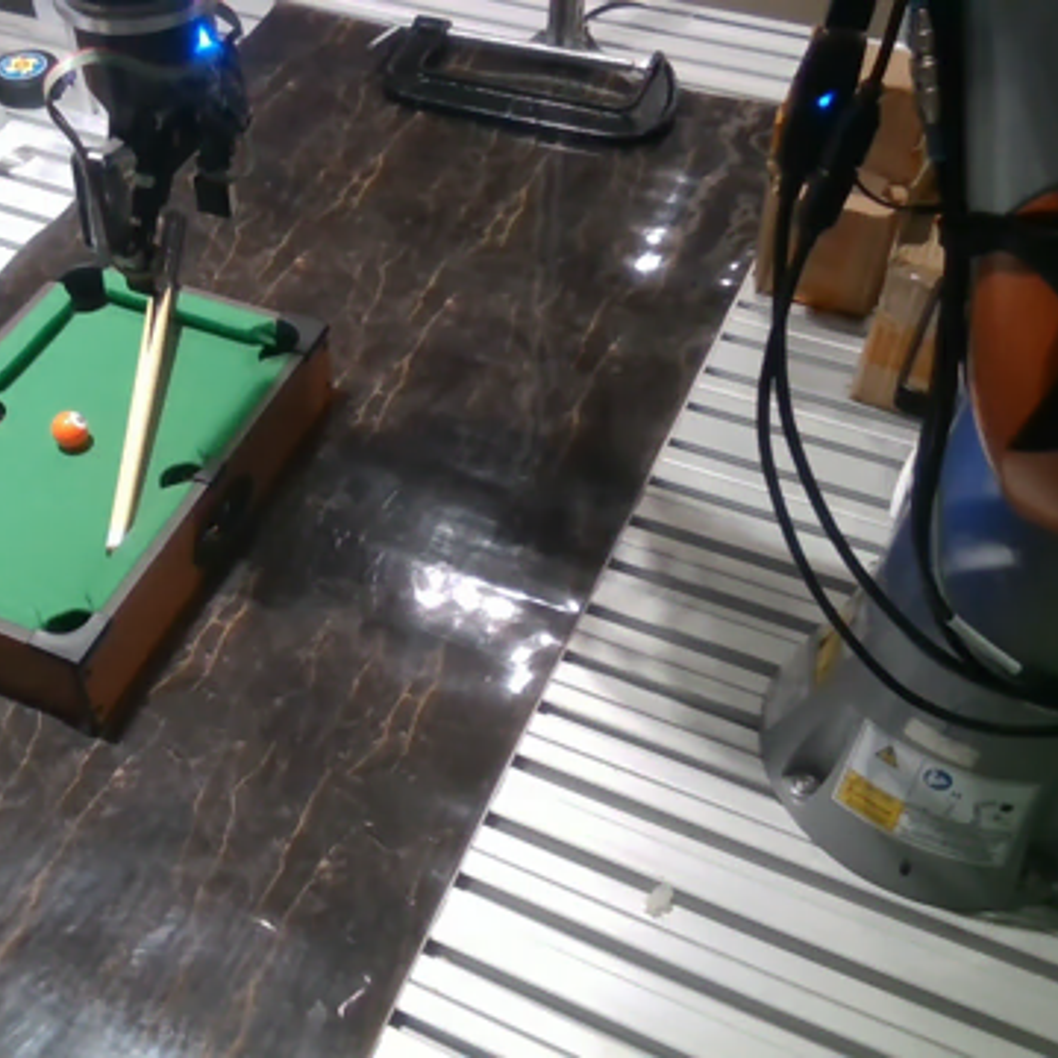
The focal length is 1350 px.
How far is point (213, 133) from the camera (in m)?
0.79
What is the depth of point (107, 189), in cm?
72.7
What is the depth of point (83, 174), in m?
0.73
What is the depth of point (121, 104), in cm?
72.4
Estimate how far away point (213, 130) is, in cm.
79.3
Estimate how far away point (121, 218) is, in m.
0.74
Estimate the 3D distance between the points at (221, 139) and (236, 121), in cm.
2.8
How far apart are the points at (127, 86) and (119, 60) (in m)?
0.01
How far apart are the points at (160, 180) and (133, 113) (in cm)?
4.4
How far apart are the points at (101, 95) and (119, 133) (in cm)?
2.3
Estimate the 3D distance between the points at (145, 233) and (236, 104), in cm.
11.1
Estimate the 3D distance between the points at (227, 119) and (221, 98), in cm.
1.8
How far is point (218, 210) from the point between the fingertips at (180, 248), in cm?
4.3
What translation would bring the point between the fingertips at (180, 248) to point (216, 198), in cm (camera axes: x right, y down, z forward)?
2.0, -3.5, 1.8
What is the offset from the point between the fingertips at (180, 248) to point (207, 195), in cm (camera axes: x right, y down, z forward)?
1.4, -3.7, 1.9
